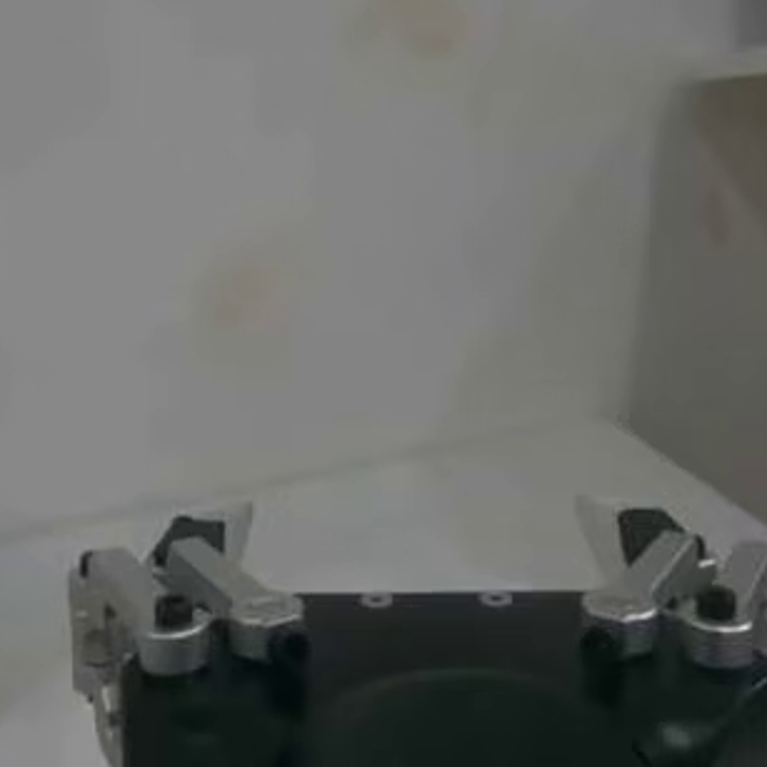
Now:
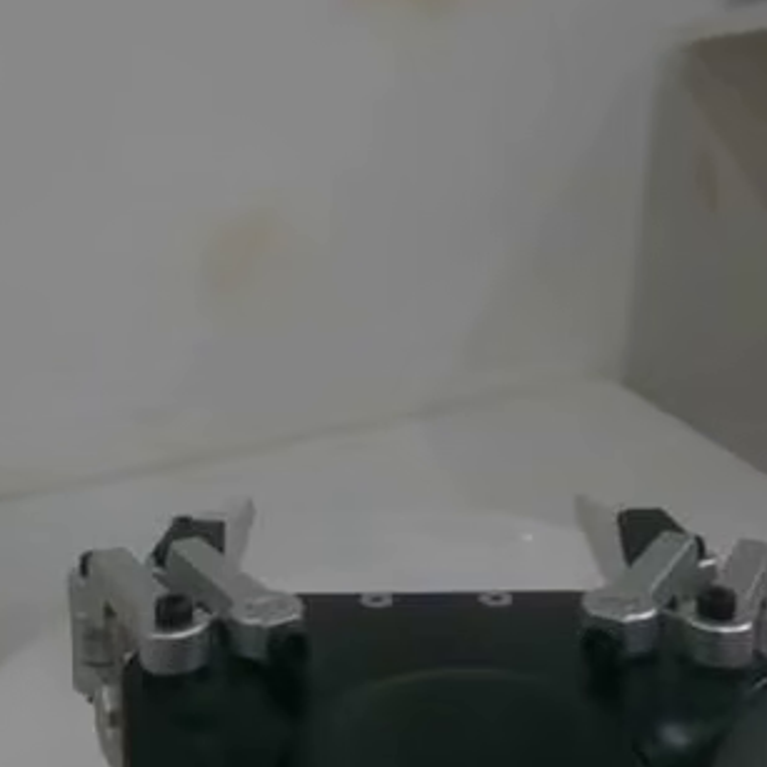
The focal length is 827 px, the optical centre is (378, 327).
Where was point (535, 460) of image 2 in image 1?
[536, 509]
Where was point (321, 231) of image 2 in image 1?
[322, 273]
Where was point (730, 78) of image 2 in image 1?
[737, 118]
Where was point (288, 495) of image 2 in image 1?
[286, 542]
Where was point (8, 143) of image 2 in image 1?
[11, 187]
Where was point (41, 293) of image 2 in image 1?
[42, 335]
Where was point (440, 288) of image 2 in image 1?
[443, 330]
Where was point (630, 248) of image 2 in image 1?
[636, 289]
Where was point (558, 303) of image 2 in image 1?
[562, 344]
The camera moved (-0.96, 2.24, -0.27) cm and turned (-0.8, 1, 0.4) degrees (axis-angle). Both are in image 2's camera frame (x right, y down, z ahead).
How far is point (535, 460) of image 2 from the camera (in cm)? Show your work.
Same point in image 1: (536, 509)
Lens distortion: small
Without the rotation = (536, 509) rotated by (0.8, -1, -0.4) degrees = (522, 495)
Shift in y = 495 - 460 = 35 px
Pixels from centre = 495 - 327 = 168 px
Depth = (focal length * move down - pixels from centre * move ahead) / shift = (827 * 2.24 - 168 * (-0.27)) / 35 = (1852.48 - (-45.36)) / 35 = 1897.84 / 35 = 54.2 cm
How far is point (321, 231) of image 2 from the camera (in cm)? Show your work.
Same point in image 1: (322, 273)
Lens distortion: small
Without the rotation = (322, 273) rotated by (0.8, -1, -0.4) degrees = (307, 262)
Shift in y = 262 - 231 = 31 px
Pixels from centre = 262 - 327 = -65 px
Depth = (focal length * move down - pixels from centre * move ahead) / shift = (827 * 2.24 - (-65) * (-0.27)) / 31 = (1852.48 - 17.55) / 31 = 1834.93 / 31 = 59.2 cm
